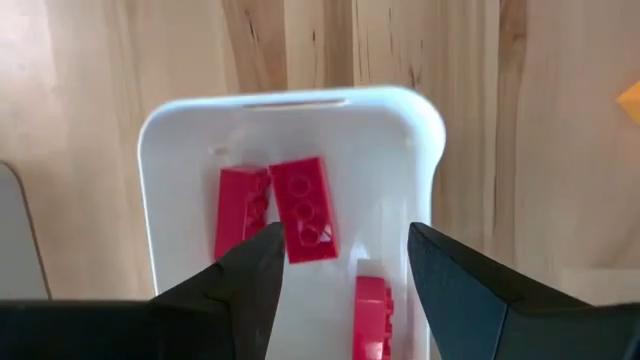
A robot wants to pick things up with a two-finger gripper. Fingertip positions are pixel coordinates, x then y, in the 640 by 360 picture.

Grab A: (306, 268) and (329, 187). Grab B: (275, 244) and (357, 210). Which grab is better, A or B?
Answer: B

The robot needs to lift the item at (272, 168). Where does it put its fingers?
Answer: [[296, 145], [318, 263]]

